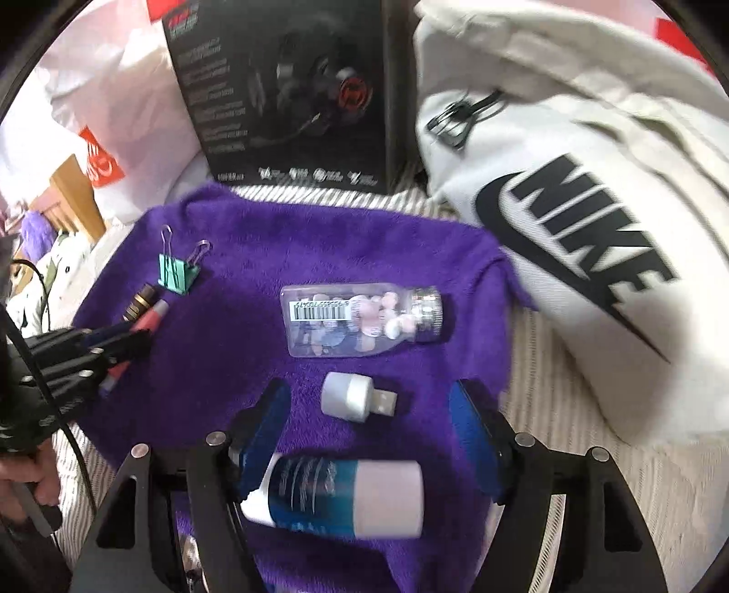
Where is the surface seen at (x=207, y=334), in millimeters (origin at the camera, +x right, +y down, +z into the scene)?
(-112, 16, 168)

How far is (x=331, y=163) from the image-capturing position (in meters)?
0.224

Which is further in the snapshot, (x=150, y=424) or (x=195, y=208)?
(x=195, y=208)

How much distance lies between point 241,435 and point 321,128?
0.224m

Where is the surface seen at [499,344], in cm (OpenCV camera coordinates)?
(6.1, 1.6, 12.3)

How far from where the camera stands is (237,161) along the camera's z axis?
0.785 ft

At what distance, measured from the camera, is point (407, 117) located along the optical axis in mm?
194

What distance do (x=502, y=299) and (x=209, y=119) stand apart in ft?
0.982

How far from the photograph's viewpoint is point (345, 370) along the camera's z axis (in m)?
0.151

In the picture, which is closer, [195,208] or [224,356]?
[224,356]

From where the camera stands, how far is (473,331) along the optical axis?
0.452 ft

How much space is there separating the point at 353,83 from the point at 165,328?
0.230 metres

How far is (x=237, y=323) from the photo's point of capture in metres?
0.171

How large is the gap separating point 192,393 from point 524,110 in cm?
27.0

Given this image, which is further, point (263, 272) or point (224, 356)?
point (263, 272)

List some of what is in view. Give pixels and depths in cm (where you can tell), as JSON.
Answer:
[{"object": "white cap", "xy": [389, 499], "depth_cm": 8.7}, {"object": "pale Nike bag", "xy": [570, 228], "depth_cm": 10.7}, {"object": "small white USB plug", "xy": [356, 395], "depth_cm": 12.3}, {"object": "clear bottle", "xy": [365, 319]}]

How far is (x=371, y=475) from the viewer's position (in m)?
0.095

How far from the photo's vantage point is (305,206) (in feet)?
0.595
